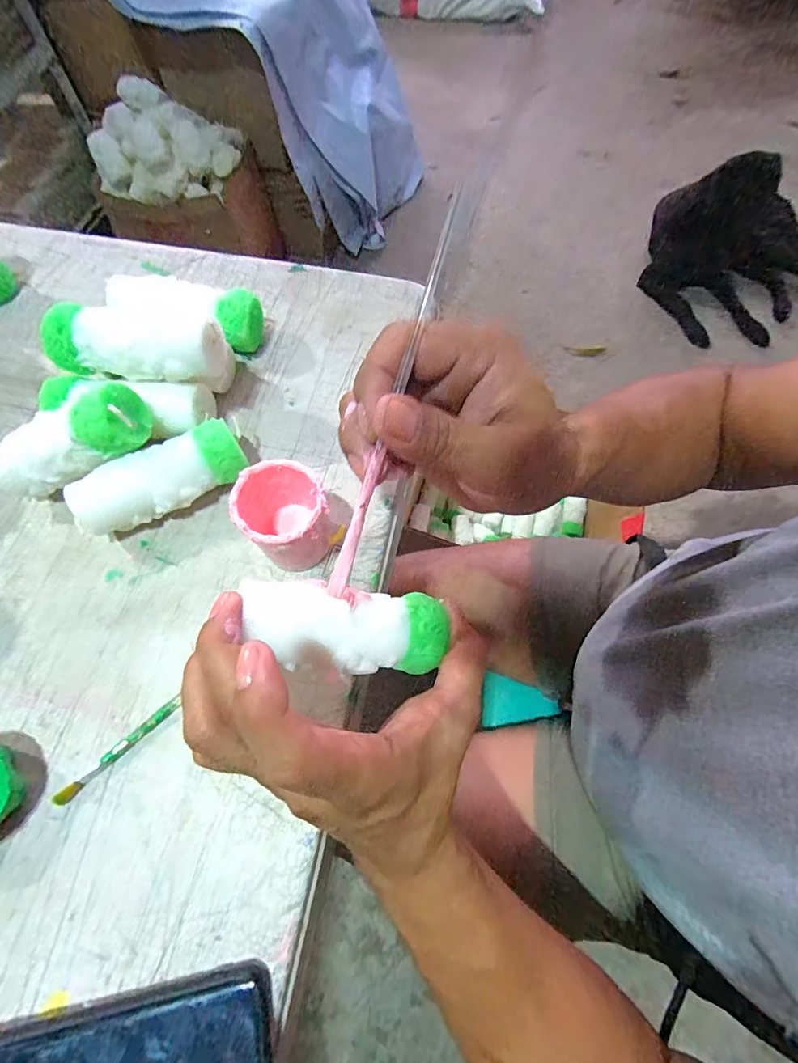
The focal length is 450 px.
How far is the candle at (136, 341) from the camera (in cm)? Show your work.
Edges: (39, 330), (235, 356)
Real size ≈ 12.8 cm
Apparent size = √((235 − 39)² + (356 − 330)²) = 198 px
Depth = focal length × real size ÷ apparent size = 450 × 12.8 ÷ 198 = 29.1 cm
